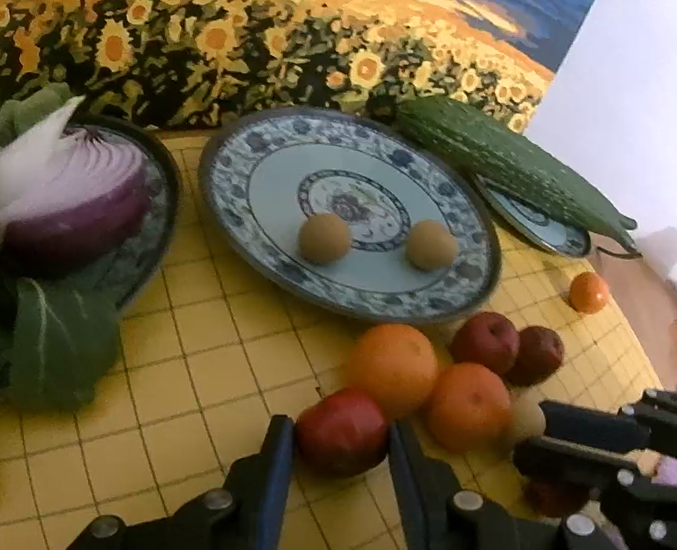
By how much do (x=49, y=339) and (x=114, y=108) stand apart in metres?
0.17

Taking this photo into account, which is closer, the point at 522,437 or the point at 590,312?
the point at 522,437

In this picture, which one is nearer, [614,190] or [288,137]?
[288,137]

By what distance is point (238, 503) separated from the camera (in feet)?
0.23

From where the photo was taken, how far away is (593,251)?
33.9 centimetres

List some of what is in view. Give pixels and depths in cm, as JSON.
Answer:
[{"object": "dark red apple", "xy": [341, 431], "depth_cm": 10.5}, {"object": "halved purple onion", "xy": [68, 199], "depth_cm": 9.5}, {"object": "dark plate", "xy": [161, 218], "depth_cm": 15.2}]

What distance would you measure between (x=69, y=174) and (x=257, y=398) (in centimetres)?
10.6

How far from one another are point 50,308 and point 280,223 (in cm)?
11.6

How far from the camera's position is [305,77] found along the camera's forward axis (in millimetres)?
239

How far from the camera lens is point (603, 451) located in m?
0.13

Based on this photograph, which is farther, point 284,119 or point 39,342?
point 284,119

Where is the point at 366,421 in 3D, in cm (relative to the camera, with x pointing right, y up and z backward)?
(0.8, -4.4, -10.8)

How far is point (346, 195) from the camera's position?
0.714ft

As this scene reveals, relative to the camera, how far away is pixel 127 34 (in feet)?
0.53

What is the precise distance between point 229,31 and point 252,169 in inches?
3.75

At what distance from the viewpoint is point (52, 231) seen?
9.1cm

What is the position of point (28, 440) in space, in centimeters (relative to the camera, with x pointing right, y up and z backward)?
(-11.0, -5.3, -9.0)

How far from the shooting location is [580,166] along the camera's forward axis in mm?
389
